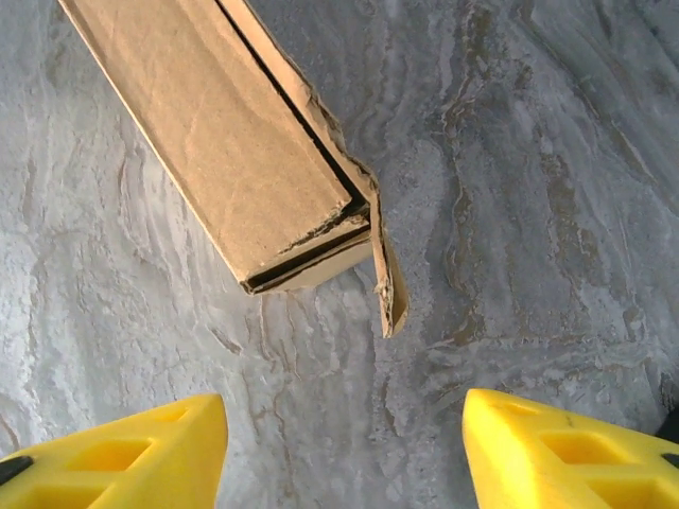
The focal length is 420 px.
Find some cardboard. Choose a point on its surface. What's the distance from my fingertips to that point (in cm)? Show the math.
Where the fingertips would meet: at (345, 411), depth ≈ 9.3 cm
Cardboard: at (248, 143), depth ≈ 14.2 cm
Ahead = object depth − fingertip depth = 14.2 − 9.3 = 4.9 cm
Right of the fingertips ≈ -3.3 cm
Down from the fingertips ≈ -7.4 cm
Total distance = √(ahead² + right² + down²) = √(4.9² + (-3.3)² + (-7.4)²) = 9.5 cm
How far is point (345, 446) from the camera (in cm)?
27.4
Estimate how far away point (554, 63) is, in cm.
38.9
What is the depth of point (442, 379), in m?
0.30
